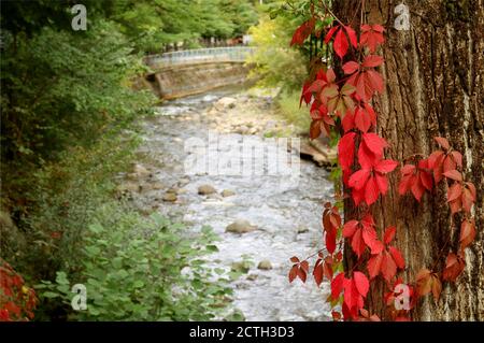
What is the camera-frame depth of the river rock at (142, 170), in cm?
954.7
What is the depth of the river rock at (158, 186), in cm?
904.7
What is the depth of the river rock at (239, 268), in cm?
628.9
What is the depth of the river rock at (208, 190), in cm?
880.5
